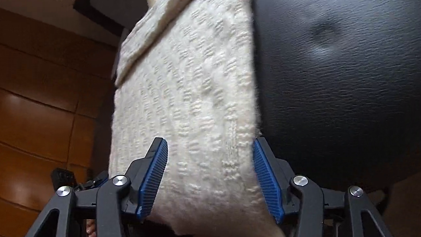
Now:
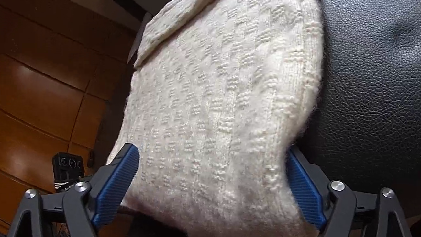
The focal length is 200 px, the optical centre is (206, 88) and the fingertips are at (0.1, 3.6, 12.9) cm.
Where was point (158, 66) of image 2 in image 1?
[135, 83]
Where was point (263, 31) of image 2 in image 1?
[208, 46]
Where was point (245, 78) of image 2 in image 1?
[195, 89]
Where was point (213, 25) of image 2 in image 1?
[173, 42]
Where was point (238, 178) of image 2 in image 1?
[198, 172]
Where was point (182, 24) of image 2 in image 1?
[150, 42]
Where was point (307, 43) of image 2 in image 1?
[239, 53]
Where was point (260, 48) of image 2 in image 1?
[206, 62]
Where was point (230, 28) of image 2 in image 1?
[185, 45]
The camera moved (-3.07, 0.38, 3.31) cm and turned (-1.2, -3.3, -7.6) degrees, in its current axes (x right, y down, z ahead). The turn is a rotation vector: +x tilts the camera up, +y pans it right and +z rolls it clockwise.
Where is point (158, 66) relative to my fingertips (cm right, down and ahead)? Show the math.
In image 1: (135, 83)
Lens distortion: small
Without the rotation = (135, 83) rotated by (1.2, 3.3, 7.6) degrees = (149, 71)
Disparity in x = 149 - 158 = -9 px, too small to triangulate
Depth: about 36.0 cm
Right of the camera: about -8.9 cm
Down from the camera: about -4.1 cm
Offset = (right, down, depth) - fingertips = (-8.9, -4.1, 36.0) - (0.1, 3.6, 12.9) = (-9.0, -7.7, 23.1) cm
Between the fingers? no
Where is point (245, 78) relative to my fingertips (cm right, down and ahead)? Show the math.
In image 1: (195, 89)
Lens distortion: small
Without the rotation = (195, 89) rotated by (1.2, 3.3, 7.6) degrees = (207, 84)
Disparity in x = 207 - 245 = -38 px
Pixels from centre = 207 - 206 = 1 px
Depth = (focal length * move right - pixels from centre * move ahead) / disparity = (200 * (-3.07) - 1 * 3.31) / (-38) = (-614 - 3.31) / (-38) = -617.31 / (-38) = 16.2 cm
Right of the camera = (x - centre x) * depth / focal length = (245 - 206) * 16.2 / 200 = 3.2 cm
Down from the camera = (y - centre y) * depth / focal length = (78 - 88) * 16.2 / 200 = -0.8 cm
Offset = (right, down, depth) - fingertips = (3.2, -0.8, 16.2) - (0.1, 3.6, 12.9) = (3.1, -4.4, 3.3) cm
Between the fingers? no
